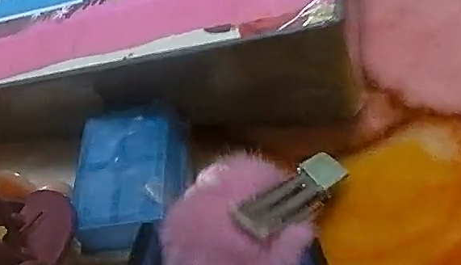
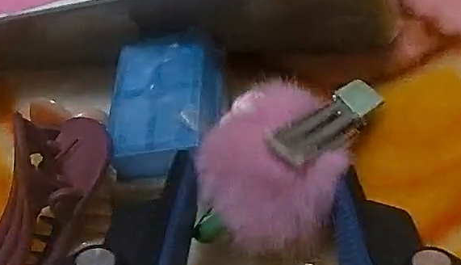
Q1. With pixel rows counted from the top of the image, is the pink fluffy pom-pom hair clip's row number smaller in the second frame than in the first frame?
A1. yes

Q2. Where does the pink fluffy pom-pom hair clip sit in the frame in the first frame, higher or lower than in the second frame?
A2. lower

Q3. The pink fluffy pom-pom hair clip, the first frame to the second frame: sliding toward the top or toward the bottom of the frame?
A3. toward the top

